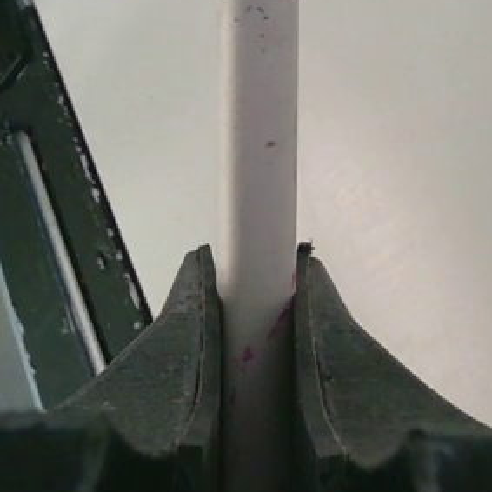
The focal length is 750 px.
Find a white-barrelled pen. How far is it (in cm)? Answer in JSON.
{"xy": [261, 6], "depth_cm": 10.8}
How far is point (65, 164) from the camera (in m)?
0.53
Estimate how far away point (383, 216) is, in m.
0.36
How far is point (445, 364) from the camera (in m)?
0.33
